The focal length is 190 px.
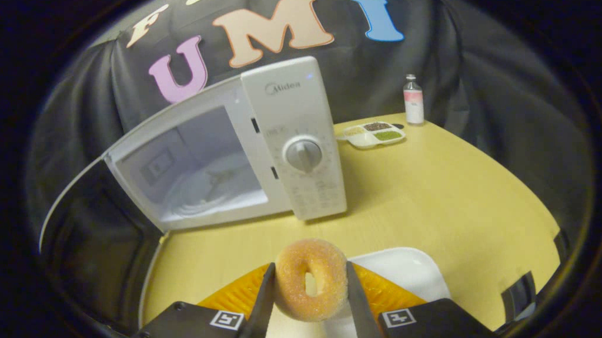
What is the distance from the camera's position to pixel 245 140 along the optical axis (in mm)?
242

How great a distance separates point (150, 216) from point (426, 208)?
552mm

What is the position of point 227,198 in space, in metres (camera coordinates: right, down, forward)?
(-0.135, 0.058, 0.323)

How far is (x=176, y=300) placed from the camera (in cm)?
18.6

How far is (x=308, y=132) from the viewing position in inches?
8.00

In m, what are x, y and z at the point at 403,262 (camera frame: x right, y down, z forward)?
(0.124, 0.125, 0.177)

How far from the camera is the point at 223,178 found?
387 mm

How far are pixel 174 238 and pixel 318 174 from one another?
36.4 centimetres

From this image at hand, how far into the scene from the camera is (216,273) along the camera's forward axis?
0.234m

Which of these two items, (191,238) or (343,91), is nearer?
(191,238)

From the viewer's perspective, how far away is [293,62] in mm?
162

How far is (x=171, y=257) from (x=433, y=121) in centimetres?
102.4

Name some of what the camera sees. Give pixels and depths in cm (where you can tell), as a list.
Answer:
- white plate (402, 269): 16.9 cm
- white microwave (297, 144): 20.6 cm
- sugared doughnut (311, 284)
- compartment dish (374, 134): 49.9 cm
- small bottle (414, 98): 46.6 cm

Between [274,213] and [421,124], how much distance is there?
54.4 centimetres

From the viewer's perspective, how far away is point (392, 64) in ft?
1.753

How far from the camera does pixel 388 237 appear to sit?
8.77 inches

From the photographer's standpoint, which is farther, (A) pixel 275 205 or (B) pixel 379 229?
(A) pixel 275 205

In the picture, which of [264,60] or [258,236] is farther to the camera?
[264,60]
